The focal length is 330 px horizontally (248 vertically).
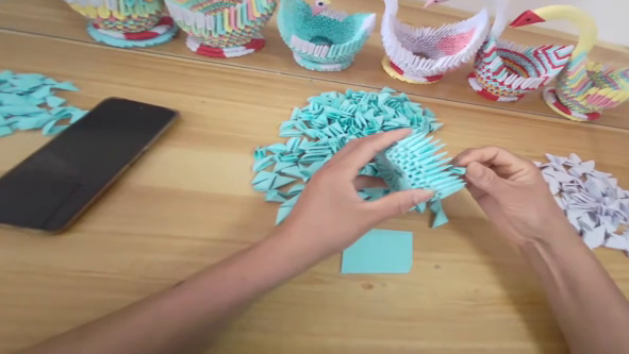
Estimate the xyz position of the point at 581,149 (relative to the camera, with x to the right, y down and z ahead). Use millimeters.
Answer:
(388, -41, 425)

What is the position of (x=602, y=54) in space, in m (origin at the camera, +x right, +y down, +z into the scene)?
(0.692, -0.371, 0.612)

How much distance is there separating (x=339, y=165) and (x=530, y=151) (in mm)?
316

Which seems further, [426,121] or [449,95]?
[449,95]

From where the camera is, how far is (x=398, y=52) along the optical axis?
0.393 m

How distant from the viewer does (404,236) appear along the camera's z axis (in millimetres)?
353

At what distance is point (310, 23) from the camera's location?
440 mm

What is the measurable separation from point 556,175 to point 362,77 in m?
0.325

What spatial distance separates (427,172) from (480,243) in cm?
15.8

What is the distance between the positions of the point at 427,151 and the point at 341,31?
0.326 meters

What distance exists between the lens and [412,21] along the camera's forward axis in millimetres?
551

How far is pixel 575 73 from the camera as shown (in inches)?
14.87

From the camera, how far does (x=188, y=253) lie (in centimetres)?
34.5

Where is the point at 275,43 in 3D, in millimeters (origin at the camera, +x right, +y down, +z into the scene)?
(-65, -267, 491)

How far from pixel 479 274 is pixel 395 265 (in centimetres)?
8.4

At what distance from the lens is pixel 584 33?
327 millimetres

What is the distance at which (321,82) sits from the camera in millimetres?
453

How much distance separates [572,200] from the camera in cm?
37.1

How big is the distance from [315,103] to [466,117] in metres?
0.220
